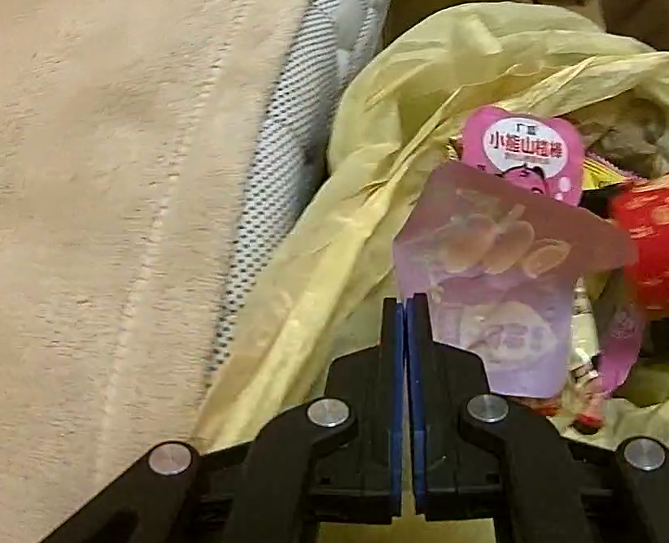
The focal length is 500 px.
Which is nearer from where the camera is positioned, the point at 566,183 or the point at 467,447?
the point at 467,447

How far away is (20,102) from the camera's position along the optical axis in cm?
13.4

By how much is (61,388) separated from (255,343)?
5.3 centimetres

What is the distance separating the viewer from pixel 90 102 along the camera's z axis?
0.463 ft

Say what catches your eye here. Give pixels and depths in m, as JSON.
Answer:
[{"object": "yellow bag", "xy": [321, 261], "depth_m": 0.141}, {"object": "pink lollipop-shaped packet", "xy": [522, 153], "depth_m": 0.155}, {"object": "bed", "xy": [76, 162], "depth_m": 0.133}, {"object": "pink wrapper", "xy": [488, 278], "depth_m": 0.131}]

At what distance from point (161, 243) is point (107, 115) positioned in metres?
0.047

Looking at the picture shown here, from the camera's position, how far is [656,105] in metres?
0.226

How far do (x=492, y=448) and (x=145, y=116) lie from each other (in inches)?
5.31

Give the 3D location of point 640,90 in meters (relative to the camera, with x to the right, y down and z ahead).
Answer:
(0.166, -0.094, 0.220)

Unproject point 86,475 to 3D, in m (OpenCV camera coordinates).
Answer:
(-0.062, 0.053, 0.107)

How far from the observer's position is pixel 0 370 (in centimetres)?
10.8

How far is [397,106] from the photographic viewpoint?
17.7 centimetres

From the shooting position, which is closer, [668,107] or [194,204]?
[194,204]

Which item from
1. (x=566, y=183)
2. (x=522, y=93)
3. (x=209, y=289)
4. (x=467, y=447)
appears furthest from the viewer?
(x=522, y=93)

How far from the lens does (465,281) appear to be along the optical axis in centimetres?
13.0

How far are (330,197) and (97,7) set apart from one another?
0.118 metres

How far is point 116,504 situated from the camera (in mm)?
60

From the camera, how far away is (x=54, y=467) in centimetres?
10.5
